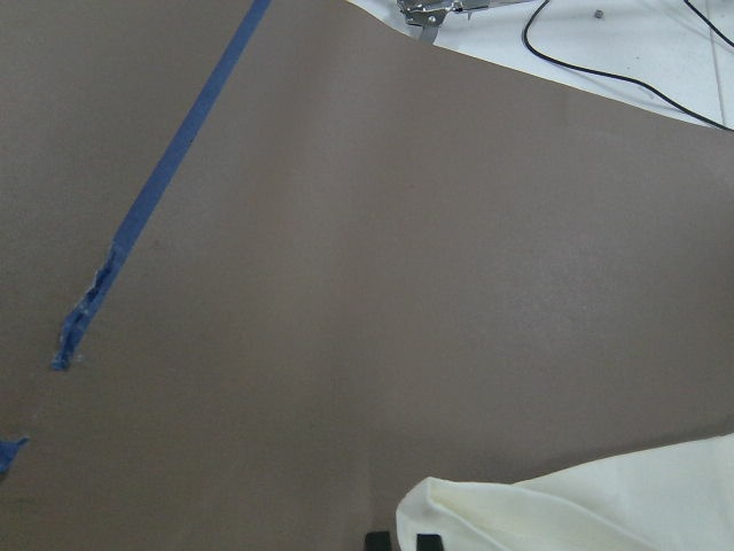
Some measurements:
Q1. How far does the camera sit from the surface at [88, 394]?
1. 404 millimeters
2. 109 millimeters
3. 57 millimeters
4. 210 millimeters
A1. 4. 210 millimeters

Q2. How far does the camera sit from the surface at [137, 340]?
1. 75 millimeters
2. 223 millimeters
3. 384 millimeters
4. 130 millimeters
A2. 2. 223 millimeters

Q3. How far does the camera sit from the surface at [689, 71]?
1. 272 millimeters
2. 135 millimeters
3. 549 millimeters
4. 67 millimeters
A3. 3. 549 millimeters

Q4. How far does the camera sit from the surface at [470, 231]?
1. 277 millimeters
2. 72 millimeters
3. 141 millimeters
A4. 1. 277 millimeters

